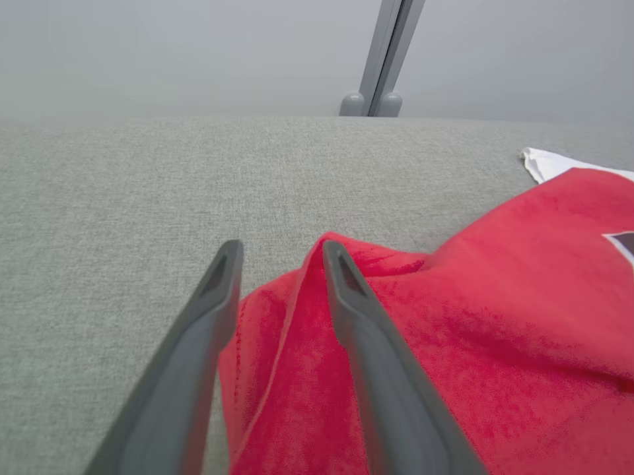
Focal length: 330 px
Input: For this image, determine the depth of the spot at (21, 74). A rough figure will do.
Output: 0.43 meters
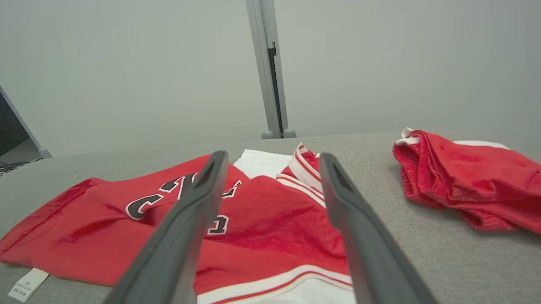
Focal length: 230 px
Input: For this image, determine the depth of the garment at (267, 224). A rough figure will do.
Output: 0.22 meters
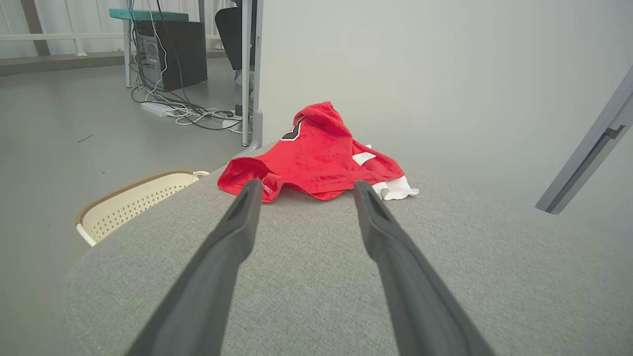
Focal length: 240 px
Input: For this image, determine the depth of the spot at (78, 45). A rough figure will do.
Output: 2.46 meters
